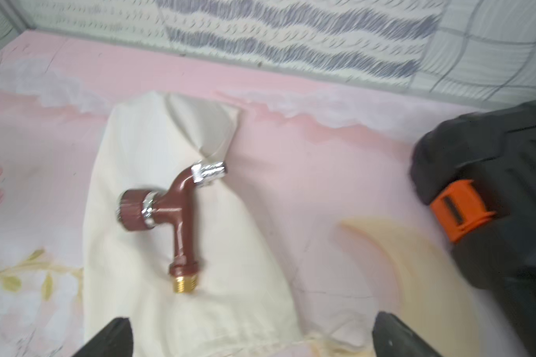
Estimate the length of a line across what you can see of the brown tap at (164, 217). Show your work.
Actual size: about 7.3 cm
Edge pixels: (119, 205), (194, 225)
Apparent size = sqrt((194 - 119)^2 + (225 - 205)^2) = 78 px
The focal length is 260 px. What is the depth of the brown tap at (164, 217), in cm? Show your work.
Depth = focal length * actual size / apparent size = 260 * 7.3 / 78 = 24.3 cm
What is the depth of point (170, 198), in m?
0.252
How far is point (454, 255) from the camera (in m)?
0.240
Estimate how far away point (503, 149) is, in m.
0.212
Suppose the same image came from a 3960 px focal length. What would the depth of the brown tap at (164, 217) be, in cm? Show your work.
Depth = focal length * actual size / apparent size = 3960 * 7.3 / 78 = 370.6 cm
